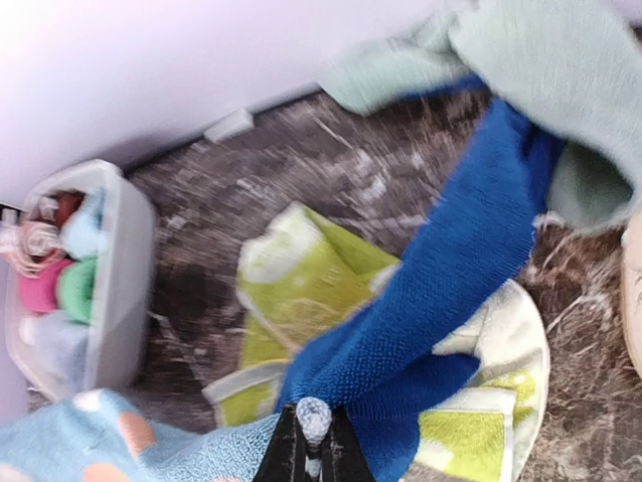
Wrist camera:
Is the surface at (270, 238) further away from the camera than the surface at (464, 353)? Return a boolean. True
How much distance lies between the surface at (464, 353) and the surface at (151, 326), point to point in m? Tell me briefly. Estimated: 0.309 metres.
please estimate depth for the surface at (143, 51)
Use m. Tell me briefly. Somewhere near 0.252 metres.
How far back from the lens is the surface at (199, 428) in m? Tell me briefly. Approximately 0.282 metres.
camera to the surface at (151, 326) distance pls
Use m. Tell me briefly. 0.337 metres or so.
